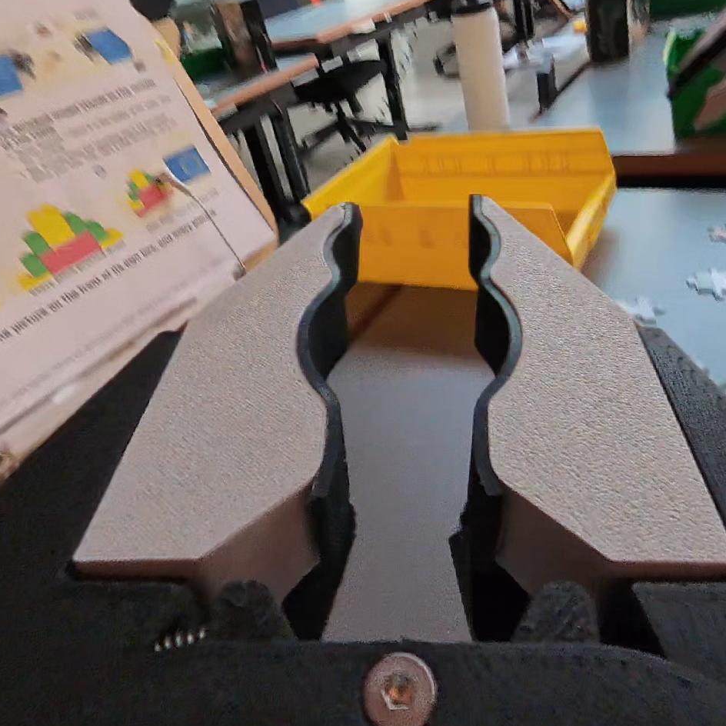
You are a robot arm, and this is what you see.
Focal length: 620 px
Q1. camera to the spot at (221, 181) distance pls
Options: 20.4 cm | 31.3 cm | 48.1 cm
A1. 48.1 cm

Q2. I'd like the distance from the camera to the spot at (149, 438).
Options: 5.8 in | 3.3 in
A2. 3.3 in

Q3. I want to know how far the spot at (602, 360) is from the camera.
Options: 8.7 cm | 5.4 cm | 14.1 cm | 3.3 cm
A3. 8.7 cm

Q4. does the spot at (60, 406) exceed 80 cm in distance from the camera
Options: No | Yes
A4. No

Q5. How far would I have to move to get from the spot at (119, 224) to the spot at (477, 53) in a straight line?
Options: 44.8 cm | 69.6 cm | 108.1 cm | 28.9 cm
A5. 69.6 cm

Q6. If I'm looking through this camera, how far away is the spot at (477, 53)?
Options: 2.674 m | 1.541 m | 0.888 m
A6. 0.888 m

